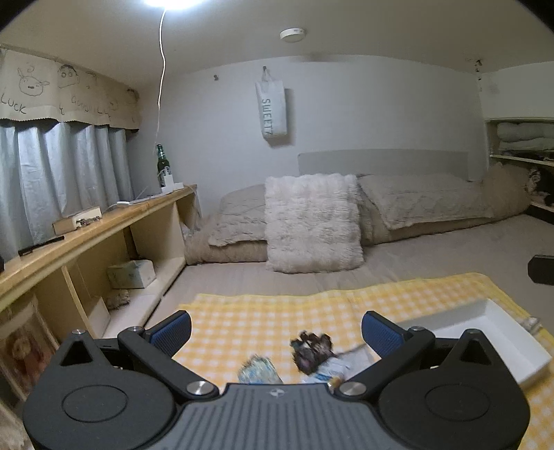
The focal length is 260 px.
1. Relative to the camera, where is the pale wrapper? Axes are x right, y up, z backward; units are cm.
(11.9, -22.1, -45.6)
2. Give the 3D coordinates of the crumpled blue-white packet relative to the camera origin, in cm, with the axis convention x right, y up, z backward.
(-3.3, -21.7, -44.1)
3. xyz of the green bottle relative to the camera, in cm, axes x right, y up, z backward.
(-60.4, 47.2, -120.4)
